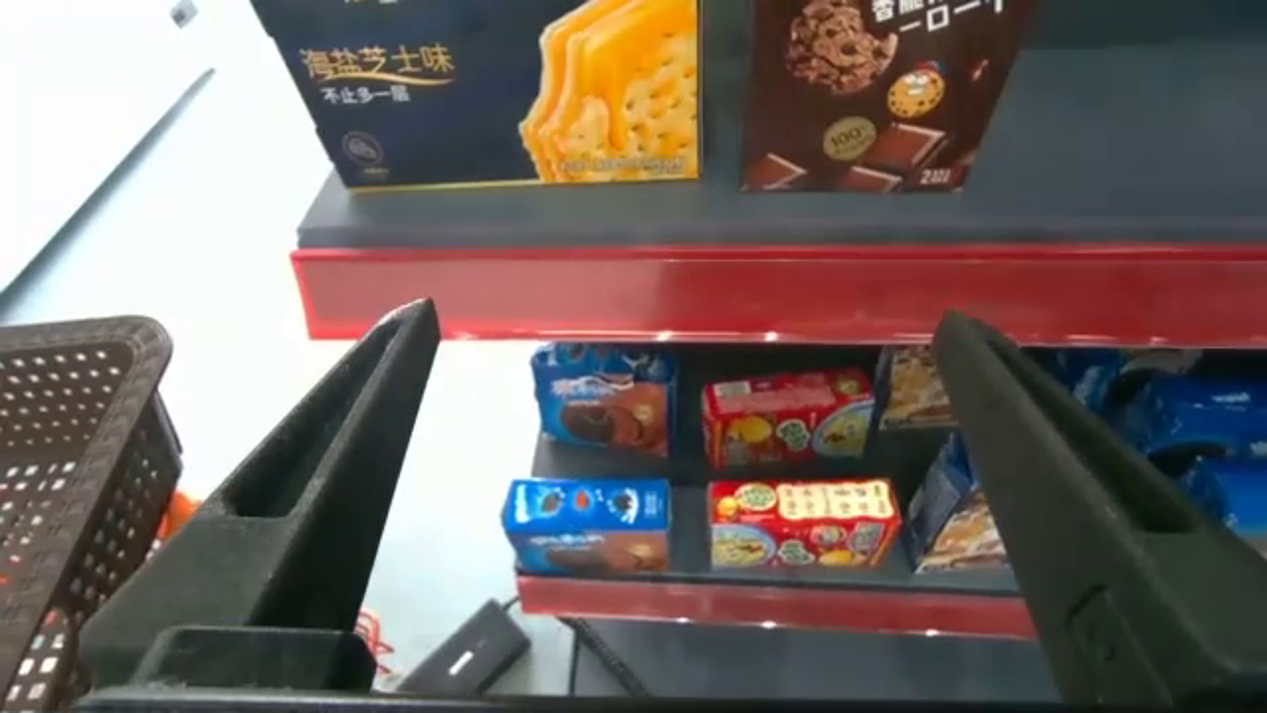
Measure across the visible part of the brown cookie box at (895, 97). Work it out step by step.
Real span ≈ 8.3 cm
Endpoints: (747, 97), (998, 97)
Span in the image = 998 - 747 = 251 px
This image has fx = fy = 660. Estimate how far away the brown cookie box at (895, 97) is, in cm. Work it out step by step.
Depth = focal length × real span / span in the image = 660 × 8.3 / 251 = 21.8 cm
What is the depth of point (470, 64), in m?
0.234
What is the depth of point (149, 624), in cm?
6.7
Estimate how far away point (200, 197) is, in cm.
165.1
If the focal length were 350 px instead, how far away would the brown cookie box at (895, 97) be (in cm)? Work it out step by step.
Depth = focal length × real span / span in the image = 350 × 8.3 / 251 = 11.6 cm
